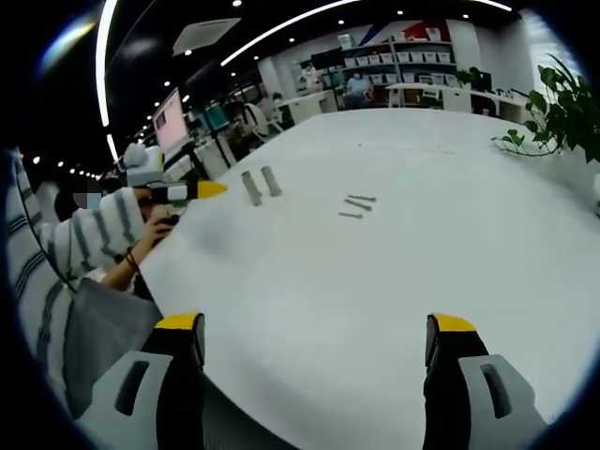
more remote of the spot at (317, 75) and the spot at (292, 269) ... the spot at (317, 75)
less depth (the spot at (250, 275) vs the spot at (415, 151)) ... the spot at (250, 275)
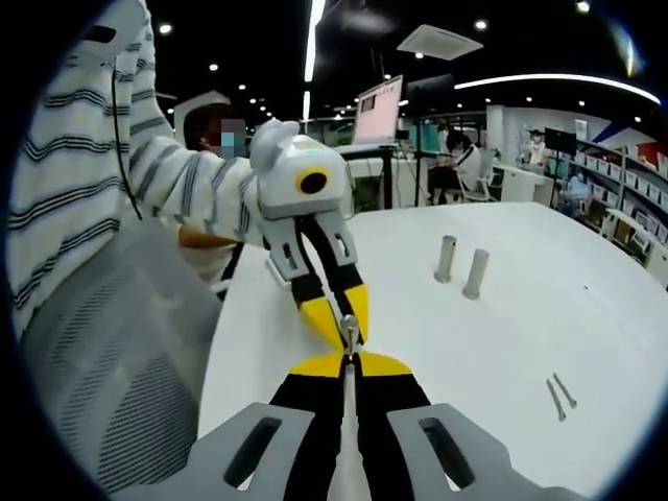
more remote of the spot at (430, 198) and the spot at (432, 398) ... the spot at (430, 198)
